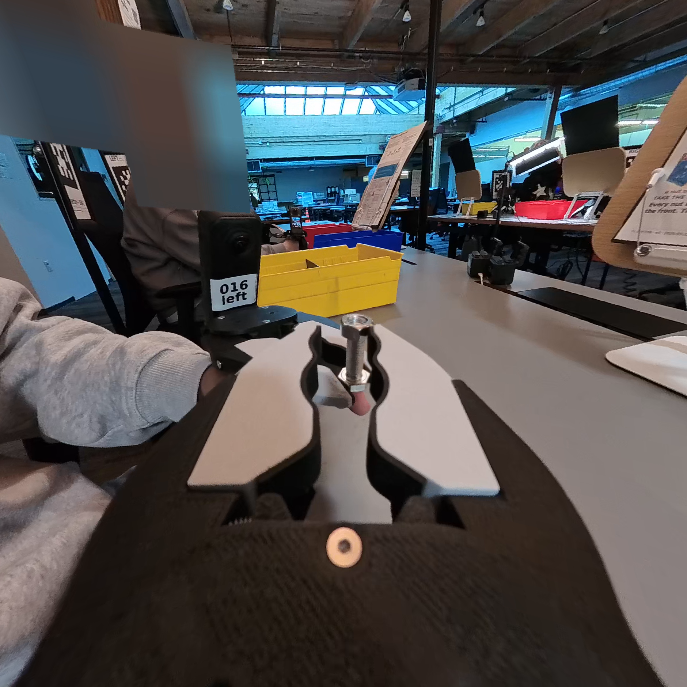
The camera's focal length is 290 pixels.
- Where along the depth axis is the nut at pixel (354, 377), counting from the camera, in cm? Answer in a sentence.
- From the viewpoint of this photo, the nut at pixel (354, 377) is 16.4cm away.
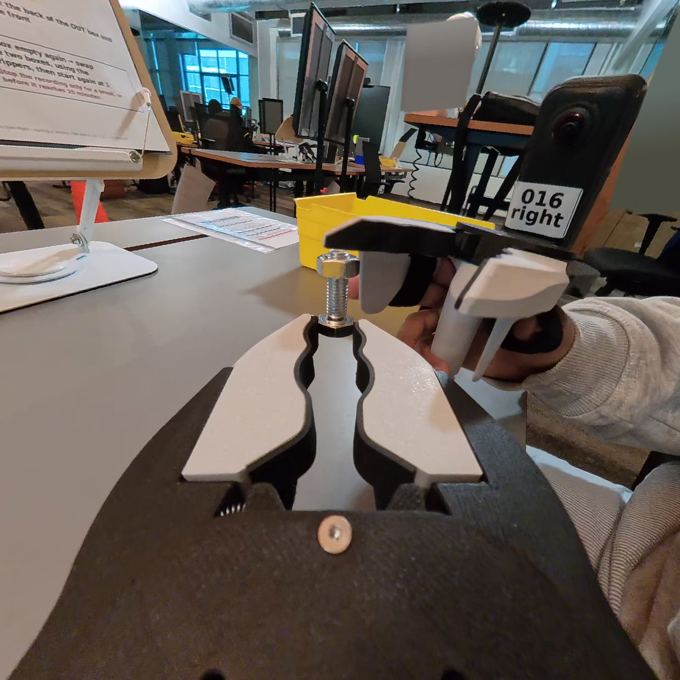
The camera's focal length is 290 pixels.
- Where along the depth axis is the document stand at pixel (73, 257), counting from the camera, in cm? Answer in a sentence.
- From the viewpoint of this photo, the document stand at pixel (73, 257) is 38.9cm away.
